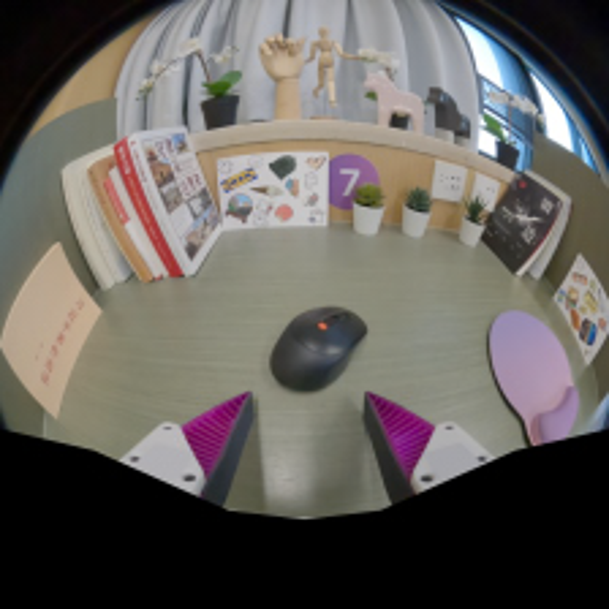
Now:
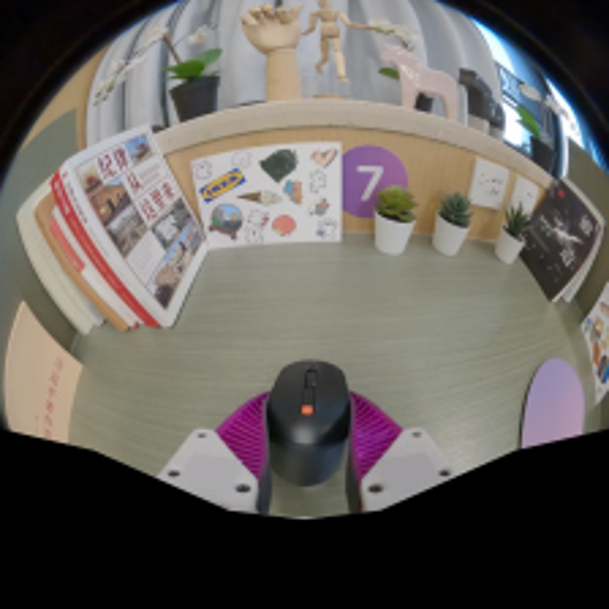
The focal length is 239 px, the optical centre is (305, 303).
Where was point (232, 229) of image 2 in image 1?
[243, 214]
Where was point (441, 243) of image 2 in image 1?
[408, 228]
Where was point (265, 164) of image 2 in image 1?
[272, 166]
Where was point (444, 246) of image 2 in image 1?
[411, 230]
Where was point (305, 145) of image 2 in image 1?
[303, 153]
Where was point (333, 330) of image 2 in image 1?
[319, 275]
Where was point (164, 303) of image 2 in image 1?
[190, 255]
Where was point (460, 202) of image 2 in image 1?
[421, 194]
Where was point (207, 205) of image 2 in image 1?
[226, 194]
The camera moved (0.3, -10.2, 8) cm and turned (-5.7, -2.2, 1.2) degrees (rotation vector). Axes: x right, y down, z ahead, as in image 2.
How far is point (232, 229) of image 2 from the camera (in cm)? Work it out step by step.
Same point in image 1: (243, 214)
Lens distortion: too large to triangulate
Depth by eye: about 34.2 cm
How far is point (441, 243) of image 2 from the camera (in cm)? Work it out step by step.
Same point in image 1: (408, 228)
Lens distortion: too large to triangulate
Depth by eye: about 32.1 cm
